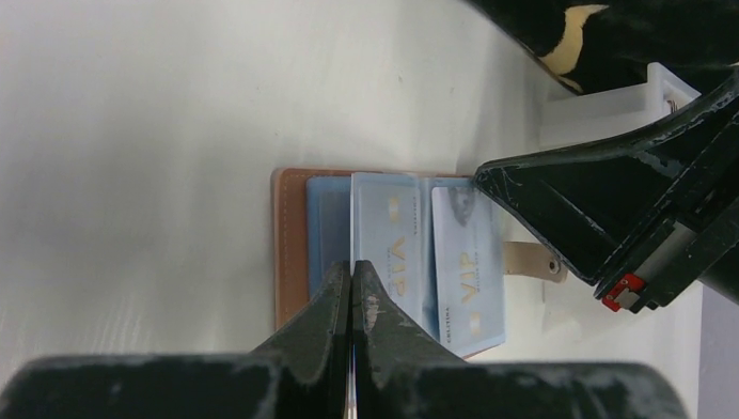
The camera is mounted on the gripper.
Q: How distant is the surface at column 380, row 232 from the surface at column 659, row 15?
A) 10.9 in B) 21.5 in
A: A
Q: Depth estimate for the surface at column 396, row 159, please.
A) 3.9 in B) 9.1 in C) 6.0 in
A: B
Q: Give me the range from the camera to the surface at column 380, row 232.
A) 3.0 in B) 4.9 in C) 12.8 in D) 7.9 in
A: D
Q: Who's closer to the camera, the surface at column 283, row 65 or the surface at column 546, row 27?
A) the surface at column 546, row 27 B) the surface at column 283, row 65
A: B
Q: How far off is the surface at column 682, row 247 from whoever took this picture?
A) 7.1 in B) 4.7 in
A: A
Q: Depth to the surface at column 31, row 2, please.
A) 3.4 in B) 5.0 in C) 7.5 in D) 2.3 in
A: B
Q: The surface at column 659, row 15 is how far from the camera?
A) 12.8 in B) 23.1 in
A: A
